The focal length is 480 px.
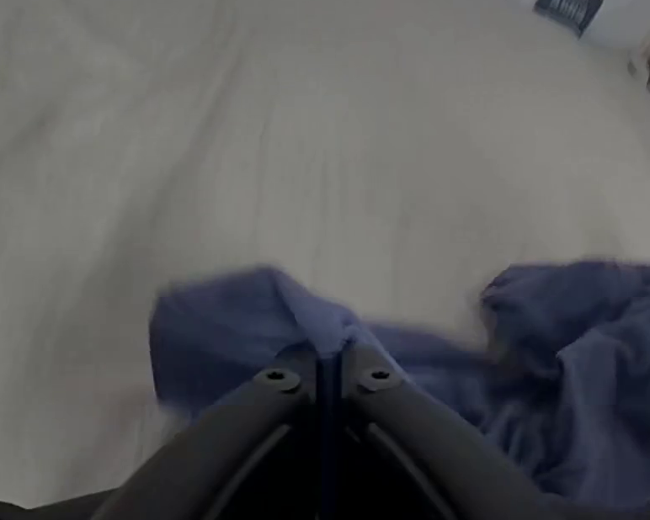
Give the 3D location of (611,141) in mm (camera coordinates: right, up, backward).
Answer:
(467, 168, -674)

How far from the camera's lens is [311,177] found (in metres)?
0.379

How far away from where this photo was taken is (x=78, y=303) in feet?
0.839

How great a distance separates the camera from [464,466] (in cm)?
7.1

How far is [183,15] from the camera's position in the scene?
1.338ft

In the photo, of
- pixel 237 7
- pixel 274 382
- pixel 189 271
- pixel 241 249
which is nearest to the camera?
pixel 274 382

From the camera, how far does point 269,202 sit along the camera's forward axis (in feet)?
1.146

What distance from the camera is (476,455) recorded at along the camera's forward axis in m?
0.074

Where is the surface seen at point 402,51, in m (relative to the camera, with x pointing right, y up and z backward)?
(0.099, 0.255, -0.548)

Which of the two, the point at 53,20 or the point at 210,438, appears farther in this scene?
the point at 53,20

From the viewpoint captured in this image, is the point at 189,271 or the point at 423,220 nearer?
the point at 189,271

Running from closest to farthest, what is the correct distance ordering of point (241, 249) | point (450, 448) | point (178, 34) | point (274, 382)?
point (450, 448) → point (274, 382) → point (241, 249) → point (178, 34)

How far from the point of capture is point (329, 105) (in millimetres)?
432

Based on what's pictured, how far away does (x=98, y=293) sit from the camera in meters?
0.264

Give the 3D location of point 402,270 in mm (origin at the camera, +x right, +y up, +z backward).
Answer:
(60, -9, -373)

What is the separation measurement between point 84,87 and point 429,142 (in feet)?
1.081

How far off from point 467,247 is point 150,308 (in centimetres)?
27.1

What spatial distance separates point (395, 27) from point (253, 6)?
0.211 meters

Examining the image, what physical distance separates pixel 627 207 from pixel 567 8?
748 millimetres

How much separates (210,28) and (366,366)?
0.413m

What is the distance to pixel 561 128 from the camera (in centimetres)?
62.0

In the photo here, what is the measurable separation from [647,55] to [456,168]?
1.023m

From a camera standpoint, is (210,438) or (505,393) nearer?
(210,438)
